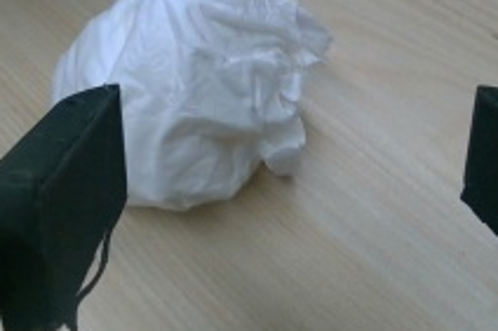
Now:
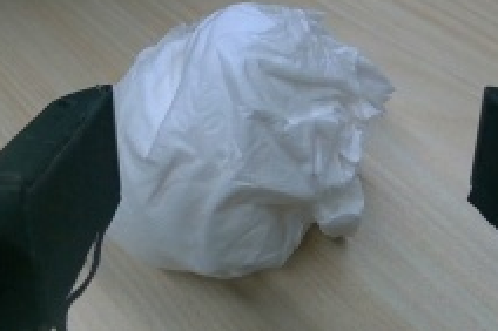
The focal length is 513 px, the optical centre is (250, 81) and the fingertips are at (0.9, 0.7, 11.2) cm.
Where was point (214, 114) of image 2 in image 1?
[160, 53]
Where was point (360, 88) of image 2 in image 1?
[301, 38]
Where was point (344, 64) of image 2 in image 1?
[284, 14]
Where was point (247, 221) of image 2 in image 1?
[194, 152]
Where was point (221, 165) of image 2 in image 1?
[168, 99]
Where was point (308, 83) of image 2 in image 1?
[250, 29]
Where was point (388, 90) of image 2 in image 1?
[328, 40]
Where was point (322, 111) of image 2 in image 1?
[263, 54]
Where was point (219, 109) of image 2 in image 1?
[165, 48]
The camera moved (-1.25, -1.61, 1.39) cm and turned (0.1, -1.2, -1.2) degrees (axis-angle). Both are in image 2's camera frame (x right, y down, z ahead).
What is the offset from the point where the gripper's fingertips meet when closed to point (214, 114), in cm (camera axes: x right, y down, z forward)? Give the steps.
Match in image 1: (160, 53)
Lens distortion: small
Corrected for the turn = (160, 53) rotated by (-0.1, 1.2, 1.2) degrees = (172, 52)
Shift in y = 52 − 114 = -62 px
Pixels from centre = 52 − 81 = -29 px
Depth = (focal length × move down − pixels from centre × move ahead) ÷ shift = (513 × (-1.61) − (-29) × 1.39) ÷ (-62) = (-825.93 − (-40.31)) ÷ (-62) = -785.62 ÷ (-62) = 12.7 cm
Right of the camera = (x − centre x) × depth ÷ focal length = (214 − 250) × 12.7 ÷ 513 = -0.9 cm
Down from the camera = (y − centre y) × depth ÷ focal length = (114 − 81) × 12.7 ÷ 513 = 0.8 cm
Offset = (right, down, depth) − fingertips = (-0.9, 0.8, 12.7) − (0.9, 0.7, 11.2) = (-1.8, 0.1, 1.5) cm
Between the fingers? maybe
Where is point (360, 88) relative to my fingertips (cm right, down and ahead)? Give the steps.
Match in image 1: (301, 38)
Lens distortion: small
Corrected for the turn = (301, 38) rotated by (-0.1, 1.2, 1.2) degrees = (313, 40)
Shift in y = 40 − 88 = -48 px
Pixels from centre = 40 − 81 = -41 px
Depth = (focal length × move down − pixels from centre × move ahead) ÷ shift = (513 × (-1.61) − (-41) × 1.39) ÷ (-48) = (-825.93 − (-56.99)) ÷ (-48) = -768.94 ÷ (-48) = 16.0 cm
Right of the camera = (x − centre x) × depth ÷ focal length = (360 − 250) × 16.0 ÷ 513 = 3.4 cm
Down from the camera = (y − centre y) × depth ÷ focal length = (88 − 81) × 16.0 ÷ 513 = 0.2 cm
Offset = (right, down, depth) − fingertips = (3.4, 0.2, 16.0) − (0.9, 0.7, 11.2) = (2.5, -0.5, 4.8) cm
Between the fingers? no
